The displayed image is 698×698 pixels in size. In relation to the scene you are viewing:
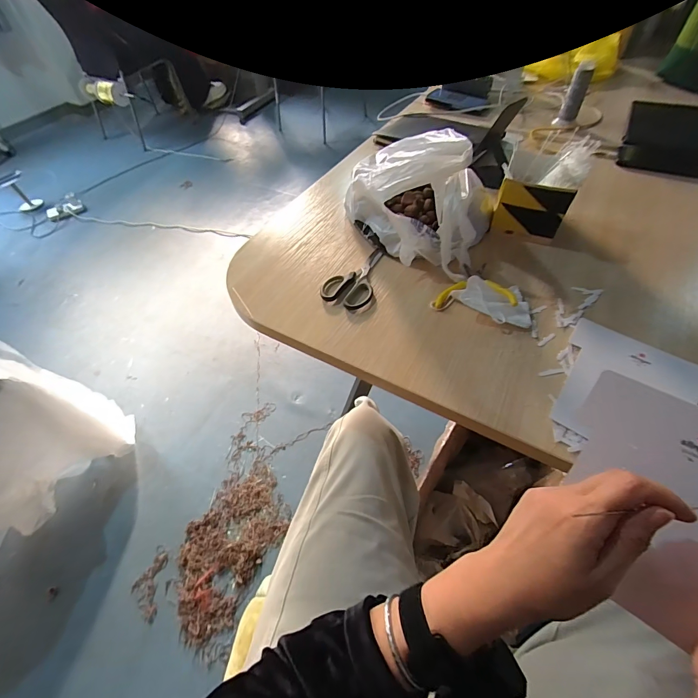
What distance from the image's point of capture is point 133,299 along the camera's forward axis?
1.654 m

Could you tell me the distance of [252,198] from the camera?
215.3 cm

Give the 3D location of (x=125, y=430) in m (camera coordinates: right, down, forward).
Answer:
(-0.730, 0.265, 1.171)

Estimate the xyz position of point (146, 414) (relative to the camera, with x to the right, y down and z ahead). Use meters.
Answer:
(-0.724, 0.234, 1.282)

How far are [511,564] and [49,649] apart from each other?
1265mm

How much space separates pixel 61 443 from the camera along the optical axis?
1059mm

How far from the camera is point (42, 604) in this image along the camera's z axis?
3.192ft

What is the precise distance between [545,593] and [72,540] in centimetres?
131.3

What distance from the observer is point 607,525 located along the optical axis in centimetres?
23.6

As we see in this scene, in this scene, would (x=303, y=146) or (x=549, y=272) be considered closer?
(x=549, y=272)

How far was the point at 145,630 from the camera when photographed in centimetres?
92.0

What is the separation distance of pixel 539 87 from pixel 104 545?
6.061 feet

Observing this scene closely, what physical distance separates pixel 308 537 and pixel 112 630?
2.732 feet

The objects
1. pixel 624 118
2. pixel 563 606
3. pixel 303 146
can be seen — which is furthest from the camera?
pixel 303 146

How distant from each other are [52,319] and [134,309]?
1.125 feet

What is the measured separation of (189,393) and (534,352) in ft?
4.031

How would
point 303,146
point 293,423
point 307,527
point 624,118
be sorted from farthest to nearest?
1. point 303,146
2. point 293,423
3. point 624,118
4. point 307,527

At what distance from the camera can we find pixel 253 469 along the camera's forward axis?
1.160 metres

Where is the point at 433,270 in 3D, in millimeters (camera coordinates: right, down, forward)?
(135, -126, 571)

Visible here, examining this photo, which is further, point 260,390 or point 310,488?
point 260,390

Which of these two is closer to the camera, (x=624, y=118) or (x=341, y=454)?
(x=341, y=454)

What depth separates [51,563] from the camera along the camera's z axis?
3.362ft

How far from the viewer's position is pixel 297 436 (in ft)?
4.017
